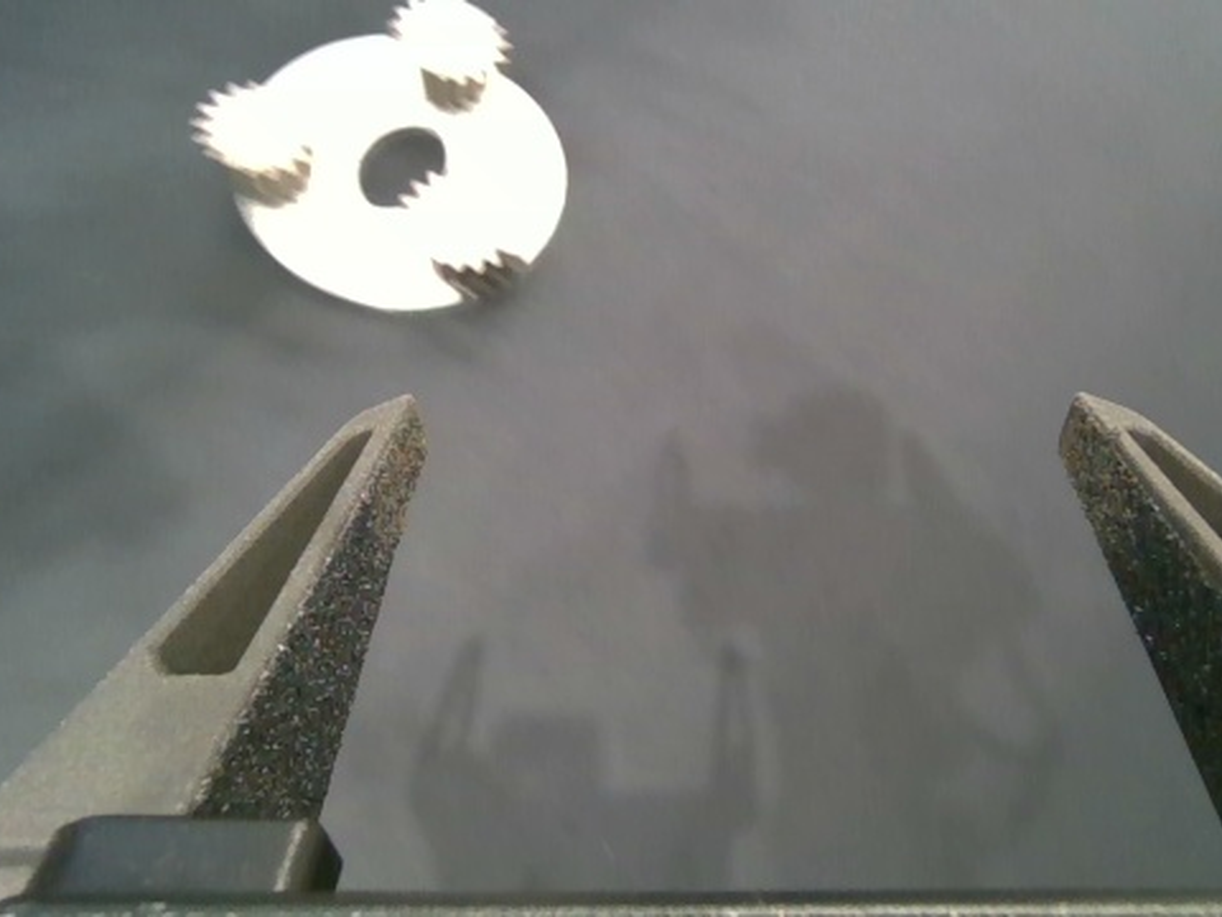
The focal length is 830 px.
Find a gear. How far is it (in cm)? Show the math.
Pixel: (250, 141)
Opposite edges: (227, 167), (288, 117)
Size in pixels = sqrt((288 - 227)^2 + (167 - 117)^2) = 79 px
Actual size ≈ 3.3 cm
Distance = focal length * actual size / size in pixels = 830 * 3.3 / 79 = 34.7 cm
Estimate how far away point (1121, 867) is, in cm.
33.4
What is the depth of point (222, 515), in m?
0.332
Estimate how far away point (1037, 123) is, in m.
0.434
